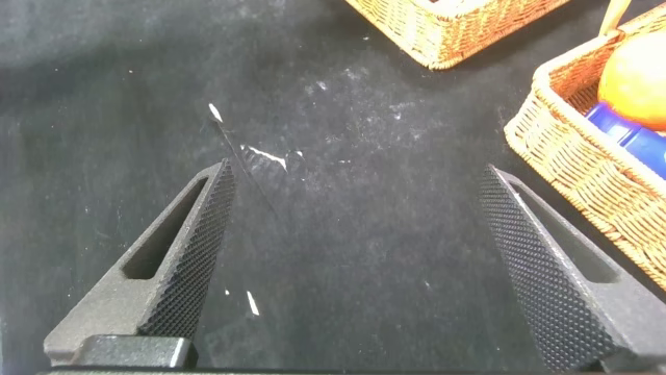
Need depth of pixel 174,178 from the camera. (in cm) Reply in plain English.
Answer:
The depth of pixel 174,178 is 32.8 cm.
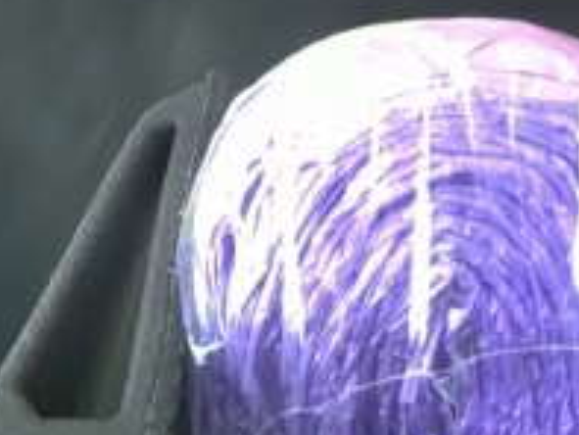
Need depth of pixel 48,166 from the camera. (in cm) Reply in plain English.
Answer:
The depth of pixel 48,166 is 35.0 cm.
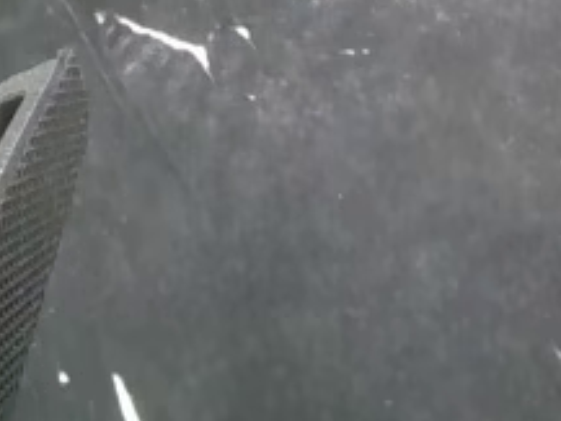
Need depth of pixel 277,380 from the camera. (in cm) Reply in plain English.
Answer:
The depth of pixel 277,380 is 27.0 cm.
